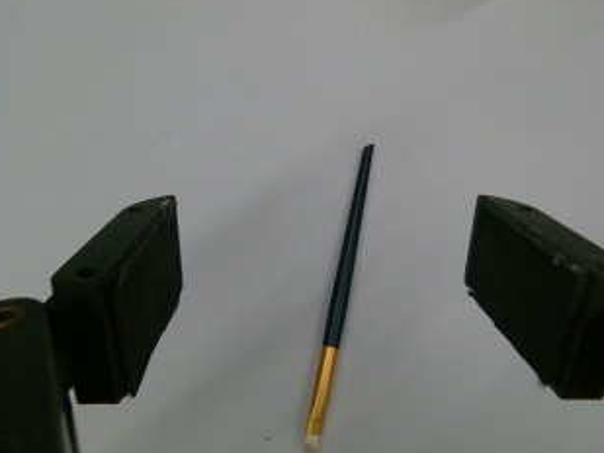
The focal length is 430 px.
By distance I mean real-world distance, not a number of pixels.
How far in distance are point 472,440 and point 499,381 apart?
0.028 metres

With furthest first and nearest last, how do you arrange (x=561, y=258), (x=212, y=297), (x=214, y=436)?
(x=212, y=297) → (x=214, y=436) → (x=561, y=258)

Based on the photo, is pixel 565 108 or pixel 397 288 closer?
pixel 397 288

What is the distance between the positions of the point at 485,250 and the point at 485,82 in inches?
7.36

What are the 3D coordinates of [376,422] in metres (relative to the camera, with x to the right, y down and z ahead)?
(0.031, 0.083, 0.178)

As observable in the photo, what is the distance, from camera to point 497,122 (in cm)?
23.6

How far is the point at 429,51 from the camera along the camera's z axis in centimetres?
25.5

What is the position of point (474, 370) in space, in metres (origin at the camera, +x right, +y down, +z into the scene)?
(0.076, 0.063, 0.187)

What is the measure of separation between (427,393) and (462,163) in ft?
0.389

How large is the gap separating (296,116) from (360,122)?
36 mm

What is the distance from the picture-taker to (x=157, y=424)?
0.176 metres

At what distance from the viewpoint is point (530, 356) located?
83 mm

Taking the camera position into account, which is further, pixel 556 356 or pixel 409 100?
pixel 409 100

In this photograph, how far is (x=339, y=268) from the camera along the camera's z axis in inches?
7.93

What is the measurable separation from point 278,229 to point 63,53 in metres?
0.173

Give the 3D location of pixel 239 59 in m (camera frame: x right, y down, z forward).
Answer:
(-0.037, -0.099, 0.251)

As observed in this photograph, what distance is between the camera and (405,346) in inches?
7.48

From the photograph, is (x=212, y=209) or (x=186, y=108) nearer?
(x=212, y=209)

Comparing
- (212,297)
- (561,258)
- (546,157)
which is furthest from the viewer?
(546,157)

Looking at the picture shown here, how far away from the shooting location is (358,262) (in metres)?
0.204

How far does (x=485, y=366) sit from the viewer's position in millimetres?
187

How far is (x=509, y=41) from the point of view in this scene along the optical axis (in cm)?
25.9

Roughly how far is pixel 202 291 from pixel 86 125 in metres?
0.117
